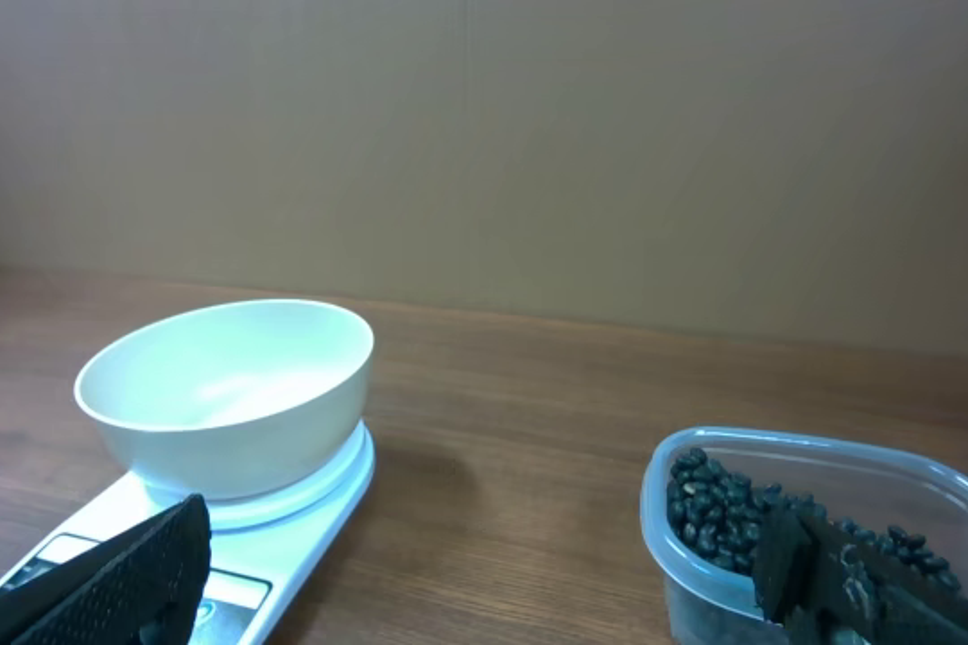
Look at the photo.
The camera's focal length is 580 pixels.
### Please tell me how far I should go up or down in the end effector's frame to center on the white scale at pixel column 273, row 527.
Down: 16.8 cm.

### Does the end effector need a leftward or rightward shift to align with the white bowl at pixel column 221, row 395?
Left.

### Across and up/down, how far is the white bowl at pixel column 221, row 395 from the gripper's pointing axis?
Left: 19.1 cm, down: 14.3 cm.

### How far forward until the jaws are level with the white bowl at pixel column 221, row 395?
Roughly 27.2 cm.

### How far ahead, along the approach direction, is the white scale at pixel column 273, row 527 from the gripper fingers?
Roughly 17.3 cm.

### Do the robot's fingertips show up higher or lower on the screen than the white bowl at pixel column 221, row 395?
Lower.

